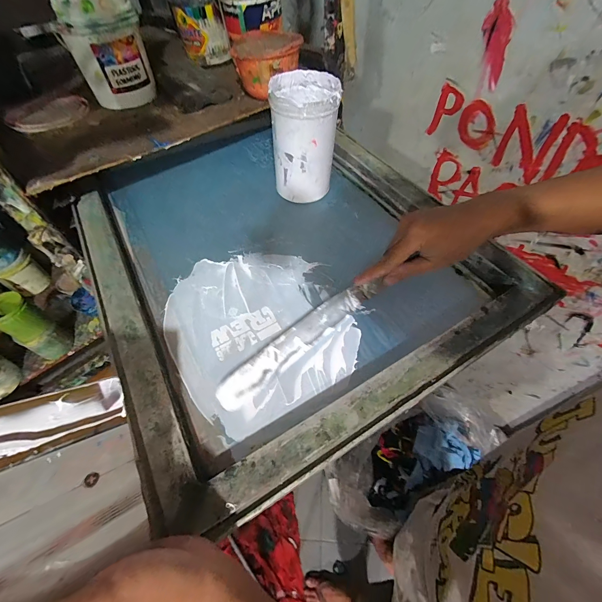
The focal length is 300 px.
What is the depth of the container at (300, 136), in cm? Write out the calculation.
Edges: (302, 69), (302, 204)
Physical span ≈ 20.1 cm
Span in pixels = 204 − 69 = 135 px
Distance = focal length × physical span ÷ span in pixels = 300 × 20.1 ÷ 135 = 44.7 cm
